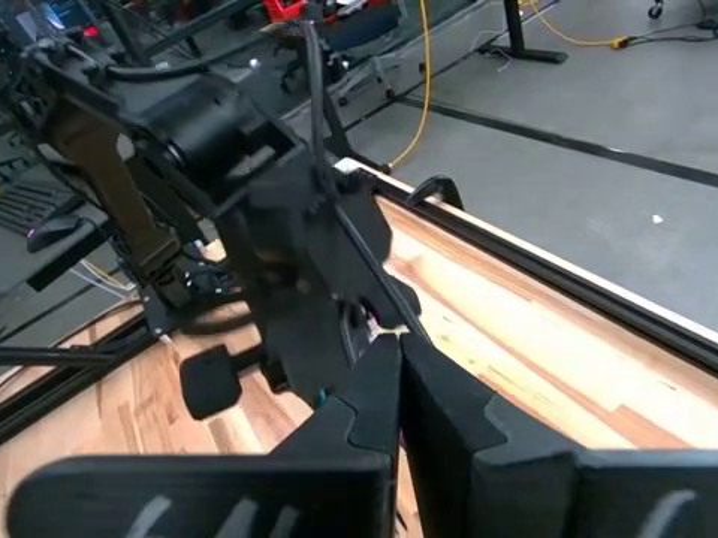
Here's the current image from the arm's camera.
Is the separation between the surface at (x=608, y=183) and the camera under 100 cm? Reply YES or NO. NO
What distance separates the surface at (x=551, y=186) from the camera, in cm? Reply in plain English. Along the camera's viewing axis, the surface at (x=551, y=186) is 222.4 cm out.
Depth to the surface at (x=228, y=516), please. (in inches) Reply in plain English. From the lens, the surface at (x=228, y=516) is about 1.4 in away.
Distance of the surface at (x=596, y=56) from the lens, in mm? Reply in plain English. From the lens, the surface at (x=596, y=56) is about 3064 mm away.
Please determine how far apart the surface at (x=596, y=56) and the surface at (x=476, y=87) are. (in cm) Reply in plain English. The 3D distance between the surface at (x=596, y=56) and the surface at (x=476, y=87) comes to 75.1 cm.
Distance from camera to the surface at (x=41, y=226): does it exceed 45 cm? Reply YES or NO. YES
